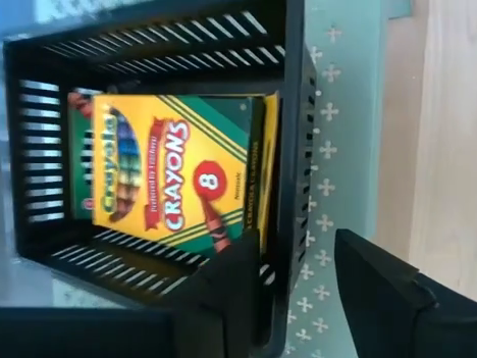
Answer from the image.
If a spotlight crossed the photo starting at the right edge, would it light the crayon box seen at (166, 167) after or before lighting the centre?
after

Would the crayon box seen at (166, 167) mostly fit inside a crop of the image's left half?
yes

